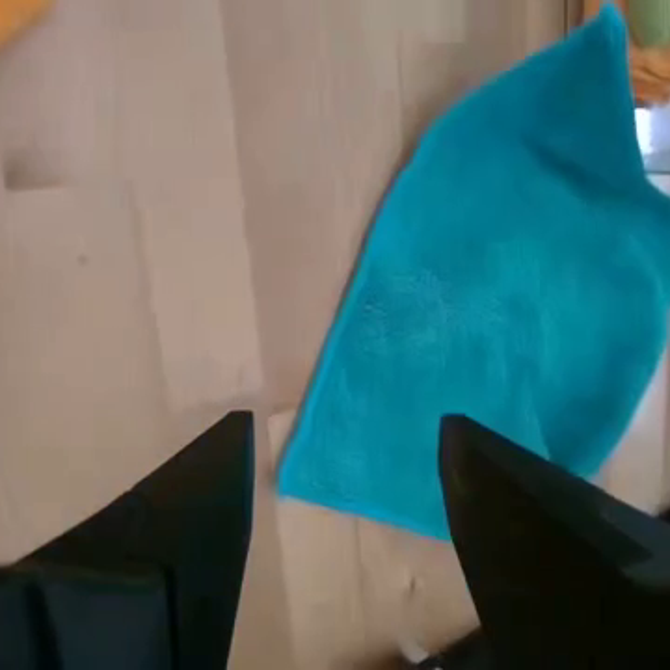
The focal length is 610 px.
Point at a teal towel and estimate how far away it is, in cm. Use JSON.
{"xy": [531, 261], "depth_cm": 36.1}
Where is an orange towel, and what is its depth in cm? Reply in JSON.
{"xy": [667, 66], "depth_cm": 35.4}
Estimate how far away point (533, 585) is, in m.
0.07
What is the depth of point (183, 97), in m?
0.24
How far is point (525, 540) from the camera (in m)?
0.07
